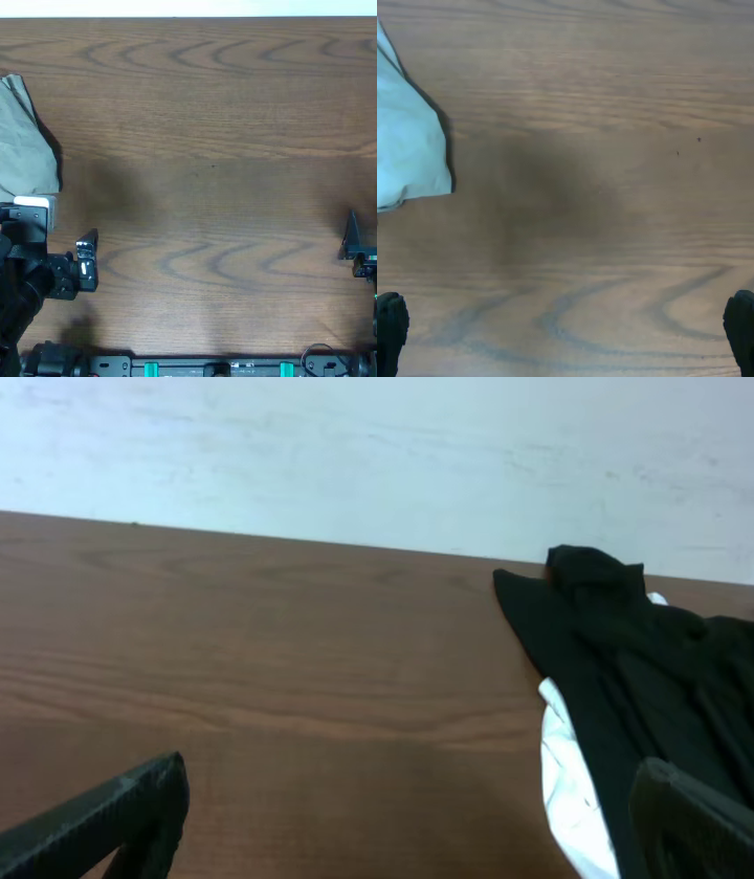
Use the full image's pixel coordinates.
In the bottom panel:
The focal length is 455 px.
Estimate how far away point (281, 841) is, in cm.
25.4
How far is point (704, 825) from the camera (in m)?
0.07
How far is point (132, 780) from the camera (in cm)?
7.8
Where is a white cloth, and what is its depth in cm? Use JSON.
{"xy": [570, 774], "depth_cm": 30.8}
